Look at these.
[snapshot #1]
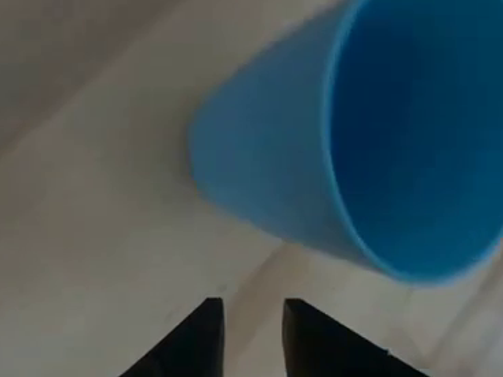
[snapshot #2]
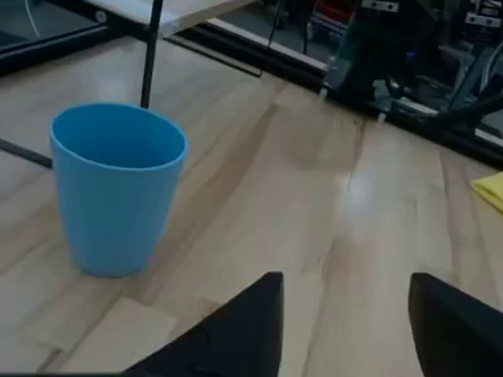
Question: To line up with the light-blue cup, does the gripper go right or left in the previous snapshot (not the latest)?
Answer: Right.

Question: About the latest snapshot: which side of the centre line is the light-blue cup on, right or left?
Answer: Left.

